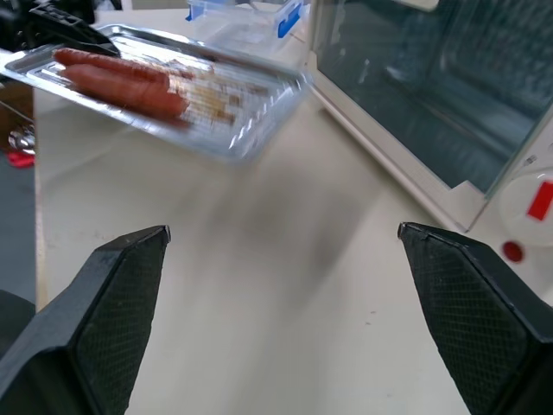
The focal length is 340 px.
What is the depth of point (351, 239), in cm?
25.2
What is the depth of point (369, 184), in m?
0.306
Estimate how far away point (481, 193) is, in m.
0.228
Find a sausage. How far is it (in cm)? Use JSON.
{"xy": [144, 97], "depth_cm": 27.1}
